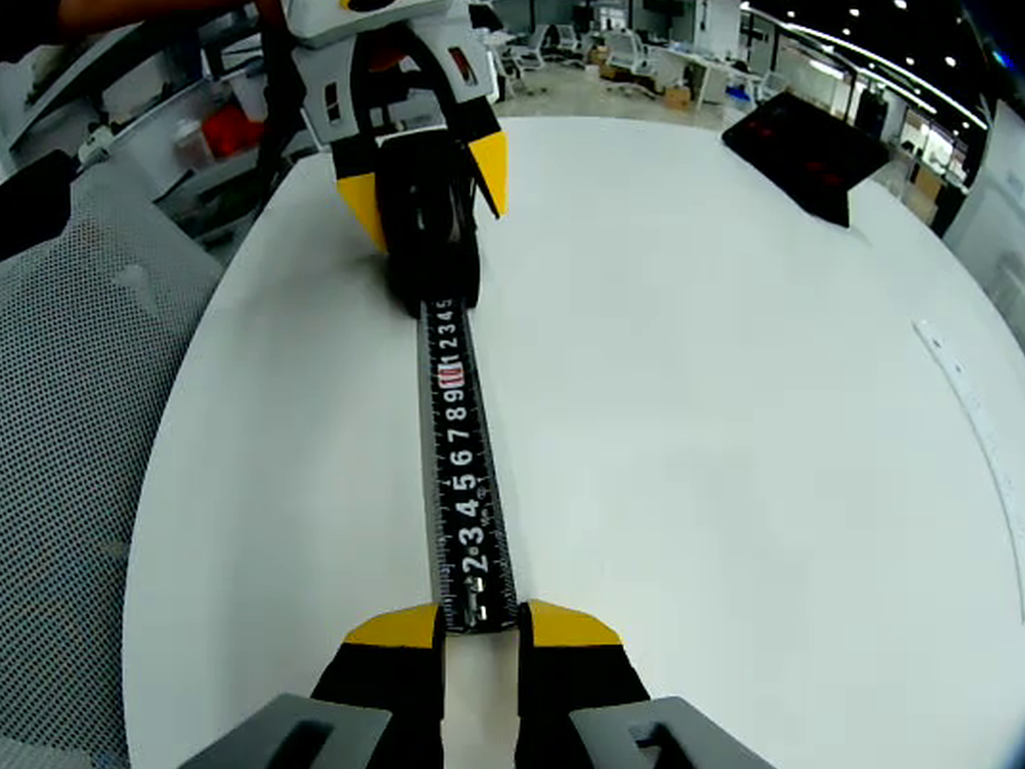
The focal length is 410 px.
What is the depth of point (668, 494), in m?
0.147
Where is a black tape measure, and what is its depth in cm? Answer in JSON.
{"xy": [463, 490], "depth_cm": 14.0}
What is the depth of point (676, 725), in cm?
4.5
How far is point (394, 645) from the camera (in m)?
0.078
